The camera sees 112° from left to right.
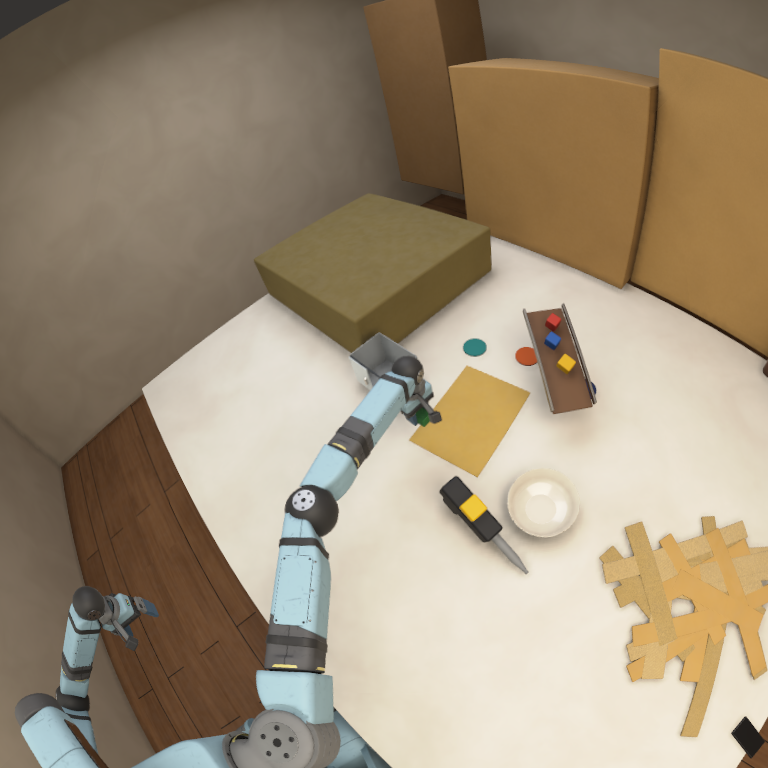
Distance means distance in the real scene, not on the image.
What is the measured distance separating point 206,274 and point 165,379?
1373 mm

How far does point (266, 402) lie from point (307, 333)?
358 millimetres

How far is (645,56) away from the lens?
4.818 feet

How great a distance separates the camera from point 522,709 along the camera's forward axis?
0.637 m

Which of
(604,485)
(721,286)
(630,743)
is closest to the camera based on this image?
(630,743)

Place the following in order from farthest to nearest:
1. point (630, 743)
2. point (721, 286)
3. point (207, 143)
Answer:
point (207, 143) > point (721, 286) > point (630, 743)

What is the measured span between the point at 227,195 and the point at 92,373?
1.643 meters

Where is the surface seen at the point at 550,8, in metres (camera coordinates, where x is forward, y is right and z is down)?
(1.647, 1.144, -2.579)

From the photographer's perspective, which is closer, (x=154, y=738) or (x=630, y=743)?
(x=630, y=743)

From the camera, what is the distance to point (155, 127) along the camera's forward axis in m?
1.842

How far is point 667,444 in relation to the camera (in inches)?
37.82

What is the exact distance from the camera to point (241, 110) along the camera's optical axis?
84.77 inches

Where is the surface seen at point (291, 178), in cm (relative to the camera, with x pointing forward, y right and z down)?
(271.8, -71.8, -159.5)

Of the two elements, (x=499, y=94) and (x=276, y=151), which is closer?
(x=499, y=94)

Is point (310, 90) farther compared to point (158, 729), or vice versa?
point (310, 90)

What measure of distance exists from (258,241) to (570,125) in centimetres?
240.1

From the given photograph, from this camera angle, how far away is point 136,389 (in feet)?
8.826

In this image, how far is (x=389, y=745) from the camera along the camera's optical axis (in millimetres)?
635

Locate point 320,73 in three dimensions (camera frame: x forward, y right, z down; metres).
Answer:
(2.330, -0.485, -2.371)

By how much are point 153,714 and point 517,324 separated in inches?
98.40

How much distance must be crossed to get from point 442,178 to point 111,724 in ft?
11.509

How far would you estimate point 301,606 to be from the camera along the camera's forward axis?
54.1 cm

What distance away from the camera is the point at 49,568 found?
59.88 inches
